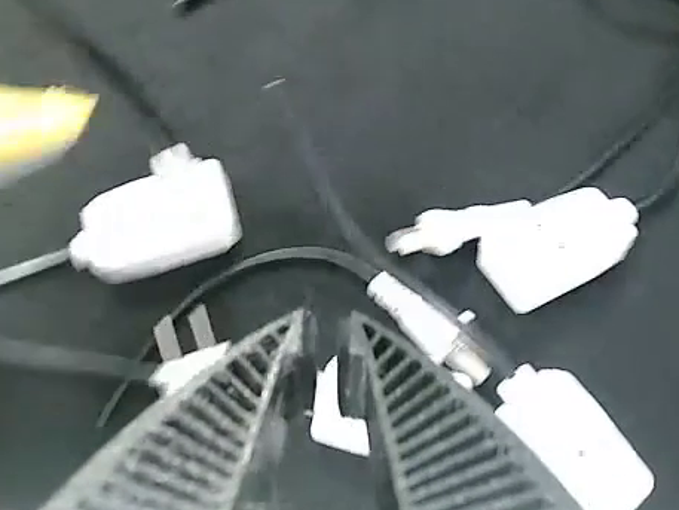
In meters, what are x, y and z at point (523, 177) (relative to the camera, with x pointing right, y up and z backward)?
(0.072, 0.030, -0.260)

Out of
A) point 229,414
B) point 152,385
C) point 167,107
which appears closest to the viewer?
point 229,414

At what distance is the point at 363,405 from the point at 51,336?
0.170m

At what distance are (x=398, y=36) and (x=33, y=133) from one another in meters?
0.156

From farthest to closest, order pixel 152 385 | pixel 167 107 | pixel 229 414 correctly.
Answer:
pixel 167 107 → pixel 152 385 → pixel 229 414

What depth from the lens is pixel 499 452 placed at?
3.66 inches

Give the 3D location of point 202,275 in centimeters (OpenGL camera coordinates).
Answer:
(-5.1, -0.8, -25.4)

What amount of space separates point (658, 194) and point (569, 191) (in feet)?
0.110

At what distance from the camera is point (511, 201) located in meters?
0.258

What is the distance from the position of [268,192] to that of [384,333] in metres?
0.148

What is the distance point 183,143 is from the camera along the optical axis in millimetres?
268

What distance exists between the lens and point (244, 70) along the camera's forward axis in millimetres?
275

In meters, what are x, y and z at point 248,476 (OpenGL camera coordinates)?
(-0.012, -0.030, -0.094)

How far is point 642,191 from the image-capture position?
0.257m

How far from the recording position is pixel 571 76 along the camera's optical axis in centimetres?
27.1

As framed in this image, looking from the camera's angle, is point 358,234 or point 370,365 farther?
point 358,234

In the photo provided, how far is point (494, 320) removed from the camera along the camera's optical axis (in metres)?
0.247

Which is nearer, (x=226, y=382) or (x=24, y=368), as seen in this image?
(x=226, y=382)

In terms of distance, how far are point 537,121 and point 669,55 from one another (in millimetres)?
64

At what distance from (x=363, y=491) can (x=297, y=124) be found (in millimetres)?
140

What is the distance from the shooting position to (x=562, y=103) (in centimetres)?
26.8

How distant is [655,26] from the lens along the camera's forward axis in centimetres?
27.5

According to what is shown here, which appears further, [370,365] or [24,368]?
[24,368]
